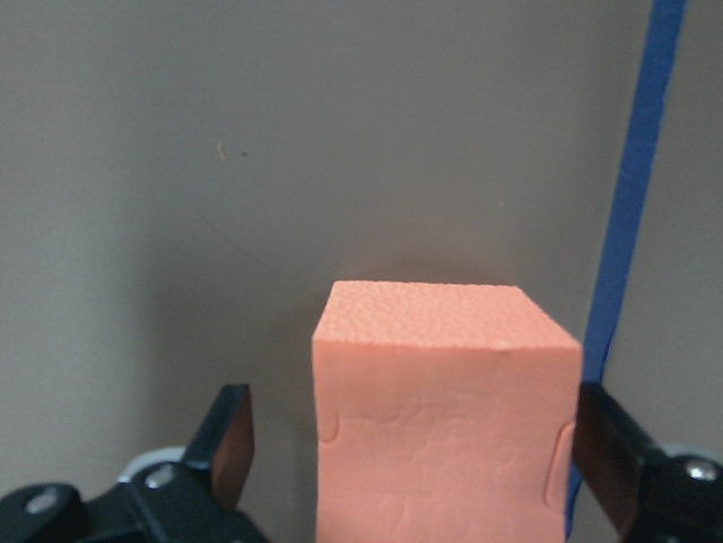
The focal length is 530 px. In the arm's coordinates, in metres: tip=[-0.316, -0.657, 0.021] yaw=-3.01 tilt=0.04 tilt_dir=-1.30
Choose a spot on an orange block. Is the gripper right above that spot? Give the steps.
Orange block: pixel (445, 384)
Spot straight below the gripper: (408, 398)
Error right in the image ≈ 0.007 m
Error up in the image ≈ 0.020 m
Image right, in the arm's axes = (cos(yaw), sin(yaw)) = (cos(-3.01), sin(-3.01)) = (-0.991, -0.131)
Image up, in the arm's axes = (-sin(yaw), cos(yaw)) = (0.131, -0.991)
Move = error right × image right + error up × image up = 0.007 × (-0.991, -0.131) + 0.020 × (0.131, -0.991) = (-0.004, -0.021) m
New position = tip + move = (-0.316, -0.657) + (-0.004, -0.021) = (-0.320, -0.678) m
Distance to move = √((-0.004)² + (-0.021)²) = 0.021 m
Lined up (within 0.02 m)? 0.021 ≥ 0.02, so no
